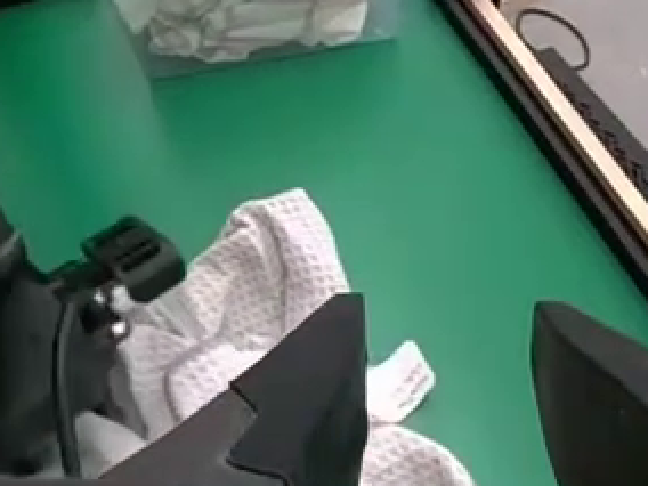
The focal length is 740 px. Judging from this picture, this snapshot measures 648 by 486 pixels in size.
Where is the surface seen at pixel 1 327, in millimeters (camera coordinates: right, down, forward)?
(-123, 32, 294)

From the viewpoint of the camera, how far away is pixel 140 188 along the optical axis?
0.545 m

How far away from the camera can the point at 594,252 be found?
48.4 cm

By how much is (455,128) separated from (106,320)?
0.310 m

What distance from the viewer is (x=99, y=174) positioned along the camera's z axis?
0.555 meters

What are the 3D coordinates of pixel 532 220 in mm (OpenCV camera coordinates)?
(146, -16, 503)

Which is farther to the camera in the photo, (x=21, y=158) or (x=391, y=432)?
(x=21, y=158)

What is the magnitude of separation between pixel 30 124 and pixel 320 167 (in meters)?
0.231

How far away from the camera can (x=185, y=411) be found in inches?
16.19

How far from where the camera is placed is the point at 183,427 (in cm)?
6.9

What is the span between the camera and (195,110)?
58.2cm

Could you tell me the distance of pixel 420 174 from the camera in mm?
535

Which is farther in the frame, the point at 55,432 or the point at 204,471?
the point at 55,432

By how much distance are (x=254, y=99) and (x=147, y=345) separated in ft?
0.748

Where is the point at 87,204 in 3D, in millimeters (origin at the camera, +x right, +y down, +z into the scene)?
(-167, -28, 540)

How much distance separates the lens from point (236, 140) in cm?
56.5

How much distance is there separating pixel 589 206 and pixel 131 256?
1.008 feet

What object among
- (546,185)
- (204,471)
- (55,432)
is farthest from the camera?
(546,185)

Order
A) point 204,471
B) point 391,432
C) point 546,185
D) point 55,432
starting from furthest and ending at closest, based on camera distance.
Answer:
point 546,185 → point 391,432 → point 55,432 → point 204,471

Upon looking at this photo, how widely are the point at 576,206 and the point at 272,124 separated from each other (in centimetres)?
23.5

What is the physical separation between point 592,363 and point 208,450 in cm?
4.3

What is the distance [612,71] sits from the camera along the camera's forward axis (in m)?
1.752

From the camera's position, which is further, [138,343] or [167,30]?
[167,30]
